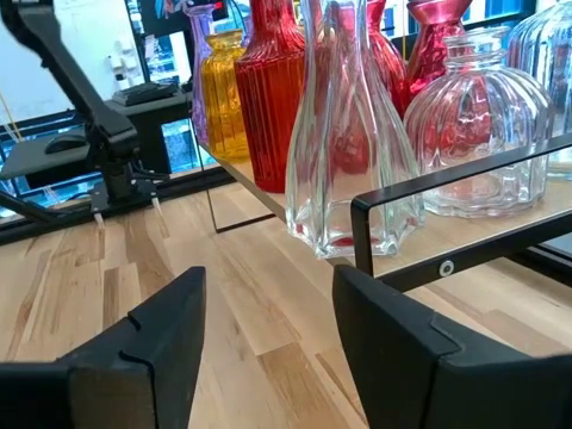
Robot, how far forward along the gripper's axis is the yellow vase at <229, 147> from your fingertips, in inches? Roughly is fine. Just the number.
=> 11
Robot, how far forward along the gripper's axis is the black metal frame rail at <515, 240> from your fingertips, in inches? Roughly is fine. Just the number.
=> 2
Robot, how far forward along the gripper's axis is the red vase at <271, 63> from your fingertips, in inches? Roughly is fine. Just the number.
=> 6
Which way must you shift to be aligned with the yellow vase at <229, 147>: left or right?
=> left
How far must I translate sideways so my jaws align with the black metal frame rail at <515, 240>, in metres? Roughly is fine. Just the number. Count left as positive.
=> -0.11
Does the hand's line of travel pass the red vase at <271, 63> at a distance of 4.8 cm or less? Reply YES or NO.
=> NO
